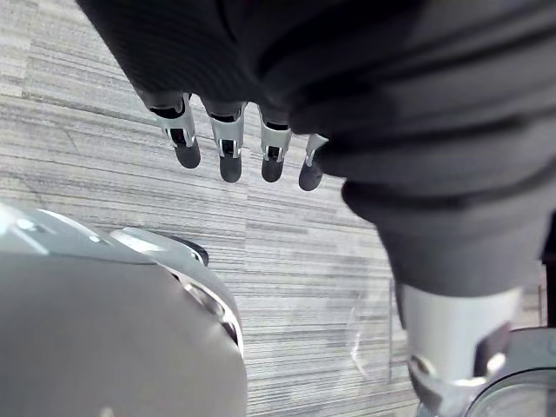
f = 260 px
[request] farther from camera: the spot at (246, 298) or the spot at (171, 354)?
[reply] spot at (246, 298)
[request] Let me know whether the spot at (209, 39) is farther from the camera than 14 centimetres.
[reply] no
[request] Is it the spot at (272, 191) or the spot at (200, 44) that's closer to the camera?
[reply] spot at (200, 44)
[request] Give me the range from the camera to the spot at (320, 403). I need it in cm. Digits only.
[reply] 63.4
